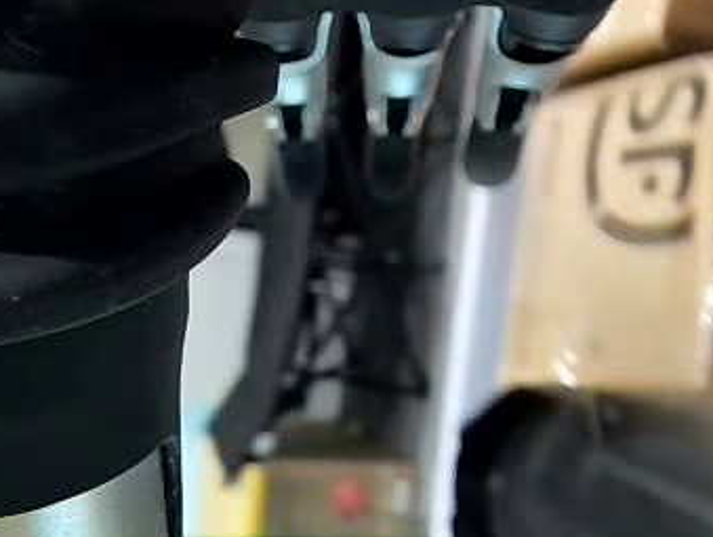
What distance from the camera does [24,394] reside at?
61 mm

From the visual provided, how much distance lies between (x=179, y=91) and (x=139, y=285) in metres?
0.018

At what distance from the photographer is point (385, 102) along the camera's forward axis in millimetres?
150

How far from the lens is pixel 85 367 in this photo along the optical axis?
0.063 meters

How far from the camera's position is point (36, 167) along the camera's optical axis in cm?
4.9

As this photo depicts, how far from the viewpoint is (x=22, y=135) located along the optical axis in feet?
0.156

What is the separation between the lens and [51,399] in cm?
6.3

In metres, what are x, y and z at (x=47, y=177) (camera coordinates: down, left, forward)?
(-0.008, 0.026, 0.051)

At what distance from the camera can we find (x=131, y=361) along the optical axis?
66mm

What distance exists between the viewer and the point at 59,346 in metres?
0.060

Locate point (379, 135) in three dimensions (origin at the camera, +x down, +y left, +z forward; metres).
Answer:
(-0.033, -0.006, 0.161)

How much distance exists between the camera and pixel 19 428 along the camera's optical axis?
0.063 meters

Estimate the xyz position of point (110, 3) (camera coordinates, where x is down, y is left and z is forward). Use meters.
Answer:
(-0.021, 0.019, 0.049)
